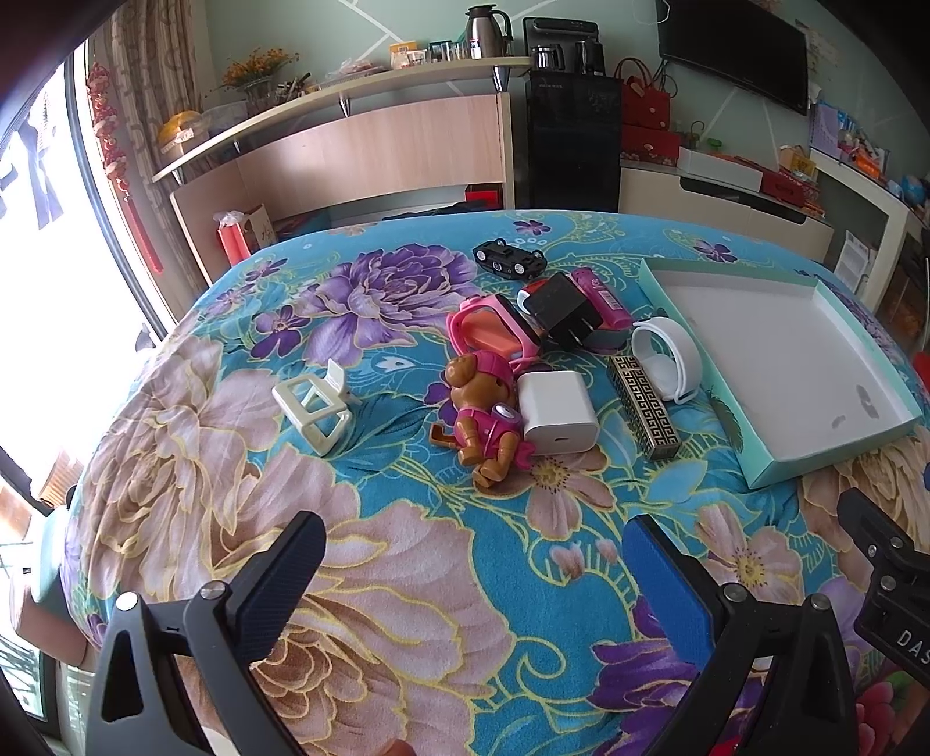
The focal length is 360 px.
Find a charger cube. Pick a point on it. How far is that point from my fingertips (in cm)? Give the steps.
Where the fingertips would meet: at (471, 503), depth ≈ 13.1 cm
Charger cube: at (558, 413), depth ≈ 18.7 cm
Ahead = object depth - fingertip depth = 18.7 - 13.1 = 5.6 cm
Right of the fingertips ≈ 4.7 cm
Down from the fingertips ≈ -3.3 cm
Distance = sqrt(ahead^2 + right^2 + down^2) = sqrt(5.6^2 + 4.7^2 + (-3.3)^2) = 8.0 cm
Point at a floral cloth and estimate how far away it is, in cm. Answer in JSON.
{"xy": [360, 581], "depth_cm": 15.8}
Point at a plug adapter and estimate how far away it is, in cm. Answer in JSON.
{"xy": [566, 310], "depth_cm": 23.3}
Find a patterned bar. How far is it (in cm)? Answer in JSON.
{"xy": [643, 407], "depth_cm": 19.8}
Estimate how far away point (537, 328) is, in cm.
25.3
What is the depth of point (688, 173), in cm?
102.5
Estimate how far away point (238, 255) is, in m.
1.095
